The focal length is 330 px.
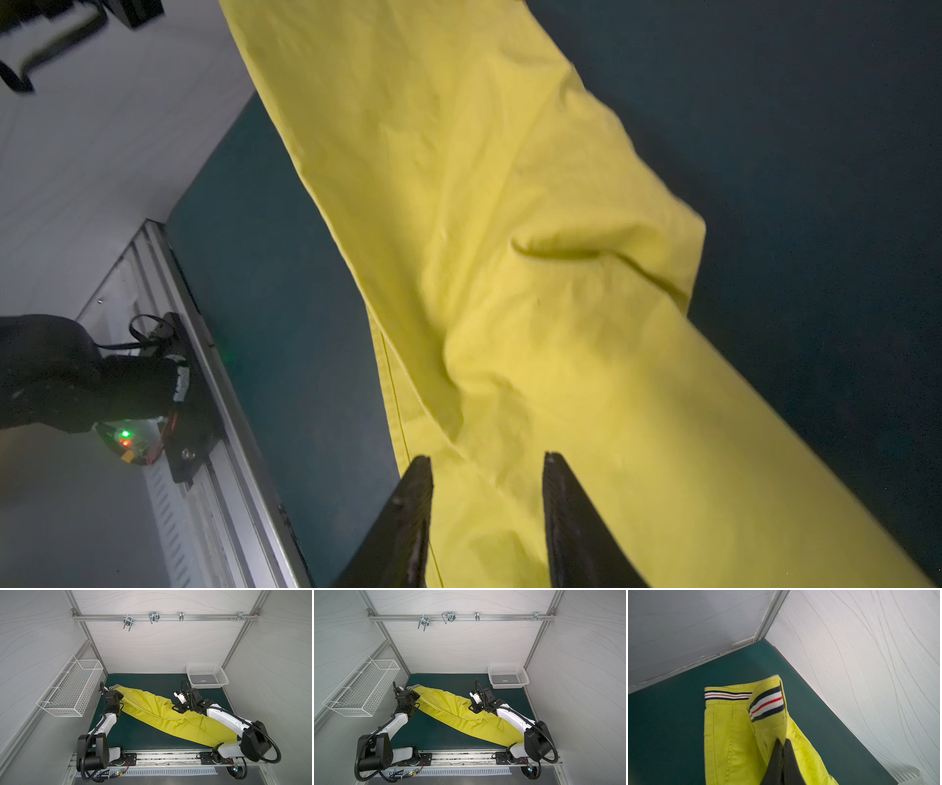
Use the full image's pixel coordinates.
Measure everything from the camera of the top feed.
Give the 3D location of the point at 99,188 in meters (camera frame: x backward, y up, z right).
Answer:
(-0.472, 0.138, -0.540)

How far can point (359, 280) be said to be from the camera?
231mm

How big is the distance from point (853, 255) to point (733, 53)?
15.6 centimetres

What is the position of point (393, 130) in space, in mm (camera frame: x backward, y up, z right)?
(-278, 126, -69)

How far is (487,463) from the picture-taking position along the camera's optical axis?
0.717ft

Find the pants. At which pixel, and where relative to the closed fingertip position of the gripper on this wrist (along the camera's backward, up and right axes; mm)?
(510, 255), offset (-90, 70, 15)

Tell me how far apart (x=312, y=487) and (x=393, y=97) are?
32.5cm

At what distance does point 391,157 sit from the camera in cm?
27.6

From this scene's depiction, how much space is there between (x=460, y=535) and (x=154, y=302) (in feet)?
1.706

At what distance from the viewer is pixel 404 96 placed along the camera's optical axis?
0.282 metres

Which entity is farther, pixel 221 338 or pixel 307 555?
pixel 221 338

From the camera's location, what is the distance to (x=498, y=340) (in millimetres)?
201

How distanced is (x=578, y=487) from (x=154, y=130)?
26.99 inches

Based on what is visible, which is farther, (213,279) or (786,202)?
(213,279)

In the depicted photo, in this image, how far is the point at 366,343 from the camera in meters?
0.306

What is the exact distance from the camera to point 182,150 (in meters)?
0.510

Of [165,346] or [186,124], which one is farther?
[186,124]

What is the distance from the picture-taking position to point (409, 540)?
0.230 ft
